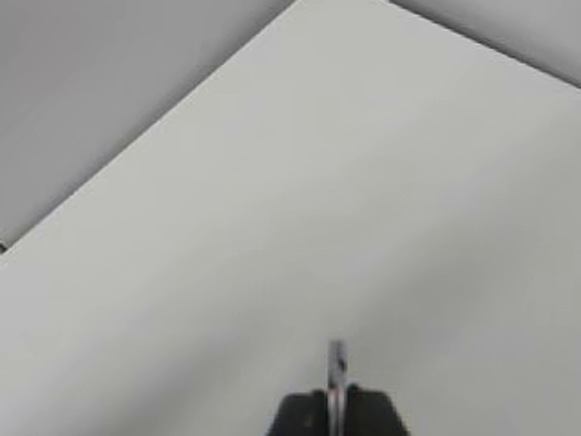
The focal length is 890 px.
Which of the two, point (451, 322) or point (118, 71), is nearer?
point (451, 322)

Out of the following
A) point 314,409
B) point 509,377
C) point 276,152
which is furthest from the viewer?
point 276,152

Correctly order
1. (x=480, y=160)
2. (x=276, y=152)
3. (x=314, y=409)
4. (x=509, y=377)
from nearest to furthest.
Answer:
(x=314, y=409) < (x=509, y=377) < (x=480, y=160) < (x=276, y=152)

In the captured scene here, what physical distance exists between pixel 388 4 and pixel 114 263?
0.26 m

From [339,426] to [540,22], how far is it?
40.3cm

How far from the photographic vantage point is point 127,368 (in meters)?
0.51

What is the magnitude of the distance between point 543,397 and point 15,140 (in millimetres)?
463

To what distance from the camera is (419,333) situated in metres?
0.40

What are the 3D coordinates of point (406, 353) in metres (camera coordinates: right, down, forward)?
(0.053, 0.062, 0.398)

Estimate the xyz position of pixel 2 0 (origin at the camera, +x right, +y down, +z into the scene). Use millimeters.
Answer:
(-194, -146, 627)

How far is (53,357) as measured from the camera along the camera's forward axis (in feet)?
1.86

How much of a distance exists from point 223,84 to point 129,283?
19.3 centimetres

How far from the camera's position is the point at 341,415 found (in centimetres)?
10.6

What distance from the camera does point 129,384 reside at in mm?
502

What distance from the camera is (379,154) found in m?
0.51

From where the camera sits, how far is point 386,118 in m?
0.53

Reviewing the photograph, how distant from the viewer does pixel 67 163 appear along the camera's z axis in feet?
2.28

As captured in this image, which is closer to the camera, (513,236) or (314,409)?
(314,409)

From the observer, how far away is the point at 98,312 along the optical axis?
22.55 inches

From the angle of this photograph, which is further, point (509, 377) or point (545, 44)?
point (545, 44)

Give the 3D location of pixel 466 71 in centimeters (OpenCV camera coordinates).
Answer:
(10.3, -8.6, 52.0)

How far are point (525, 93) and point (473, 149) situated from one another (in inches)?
1.68

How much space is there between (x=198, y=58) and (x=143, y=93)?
0.05 m
